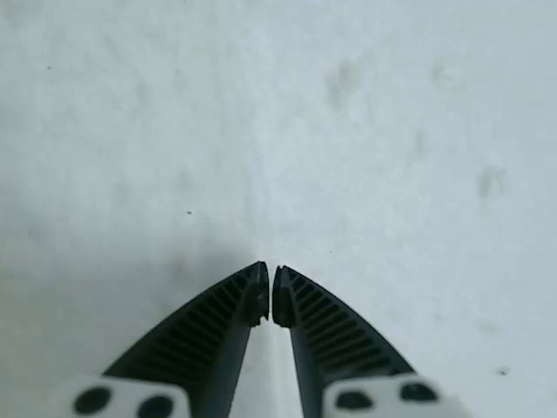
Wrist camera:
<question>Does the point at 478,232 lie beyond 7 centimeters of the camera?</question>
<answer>yes</answer>
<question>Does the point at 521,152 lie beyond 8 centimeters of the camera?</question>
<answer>yes</answer>
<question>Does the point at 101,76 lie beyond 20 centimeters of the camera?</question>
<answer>no</answer>
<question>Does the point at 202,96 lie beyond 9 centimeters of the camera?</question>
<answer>yes</answer>
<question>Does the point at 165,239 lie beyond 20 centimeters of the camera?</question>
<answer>no</answer>
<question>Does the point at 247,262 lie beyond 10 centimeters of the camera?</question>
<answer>yes</answer>
